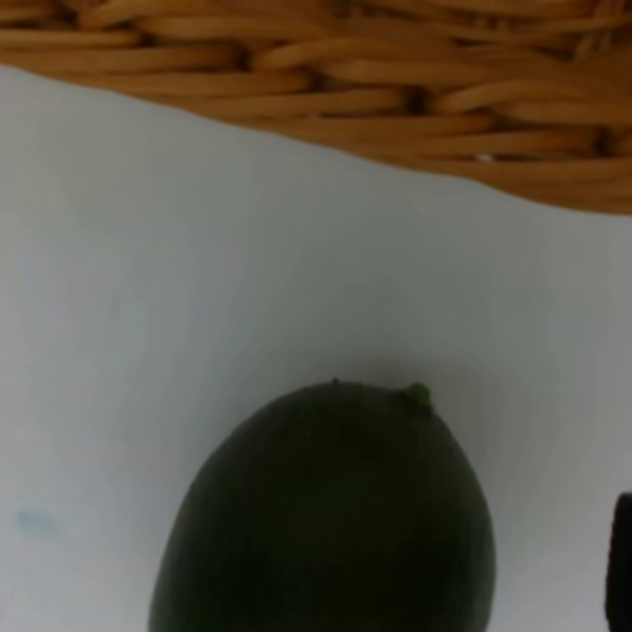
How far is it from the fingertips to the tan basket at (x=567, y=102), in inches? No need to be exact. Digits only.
4
